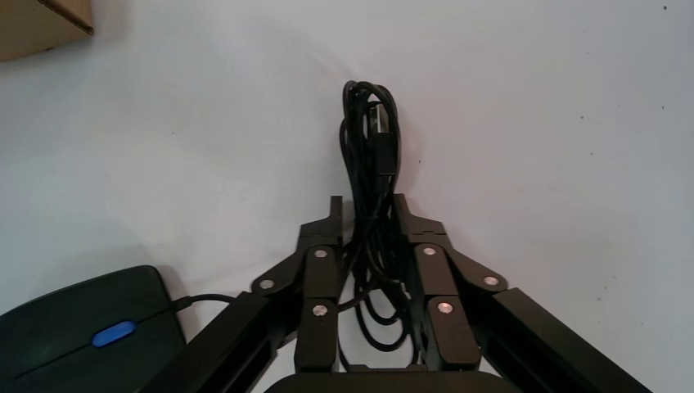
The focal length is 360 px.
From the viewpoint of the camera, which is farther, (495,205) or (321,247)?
(495,205)

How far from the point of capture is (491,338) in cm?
10.1

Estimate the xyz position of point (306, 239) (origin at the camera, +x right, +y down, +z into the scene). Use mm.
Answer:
(-15, 14, 133)

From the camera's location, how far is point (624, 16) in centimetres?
18.0

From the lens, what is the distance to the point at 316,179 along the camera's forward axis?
19.9 centimetres

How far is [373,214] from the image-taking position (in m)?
0.17

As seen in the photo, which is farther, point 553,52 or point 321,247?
point 553,52

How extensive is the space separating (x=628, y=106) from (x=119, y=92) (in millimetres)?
287

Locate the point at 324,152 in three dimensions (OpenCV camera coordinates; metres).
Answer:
(-0.013, -0.027, 0.199)

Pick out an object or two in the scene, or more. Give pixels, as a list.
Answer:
- bundled cord (371, 139)

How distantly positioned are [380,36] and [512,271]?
14.5 cm

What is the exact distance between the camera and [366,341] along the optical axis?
7.44 inches

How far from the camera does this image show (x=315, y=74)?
20.2 cm

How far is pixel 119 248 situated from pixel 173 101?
0.09 m

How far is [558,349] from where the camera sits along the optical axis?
3.19 inches

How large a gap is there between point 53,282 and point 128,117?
111mm

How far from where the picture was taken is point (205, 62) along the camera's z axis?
0.21m
